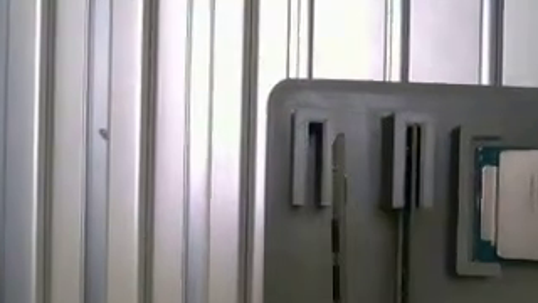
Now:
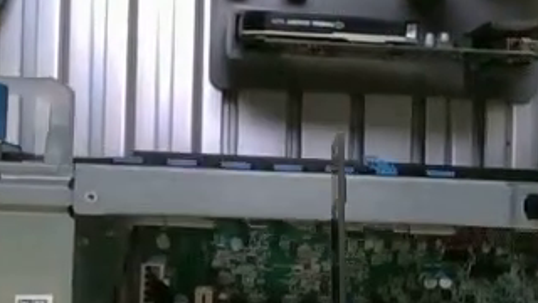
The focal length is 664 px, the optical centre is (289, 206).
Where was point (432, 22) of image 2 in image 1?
out of view
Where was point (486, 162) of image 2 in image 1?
out of view
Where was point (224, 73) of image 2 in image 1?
out of view
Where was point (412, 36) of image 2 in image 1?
out of view
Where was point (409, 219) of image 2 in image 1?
out of view
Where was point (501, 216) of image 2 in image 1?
out of view
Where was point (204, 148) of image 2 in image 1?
out of view
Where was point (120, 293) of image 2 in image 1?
out of view
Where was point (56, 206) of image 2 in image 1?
out of view
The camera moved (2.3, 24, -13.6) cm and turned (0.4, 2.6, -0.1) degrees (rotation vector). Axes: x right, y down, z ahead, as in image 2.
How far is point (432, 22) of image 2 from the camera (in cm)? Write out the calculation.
Same point in image 1: out of view, so can't triangulate
Depth ≈ 40.7 cm
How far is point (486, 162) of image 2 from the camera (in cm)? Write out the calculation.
Same point in image 1: out of view, so can't triangulate
Depth ≈ 42.4 cm
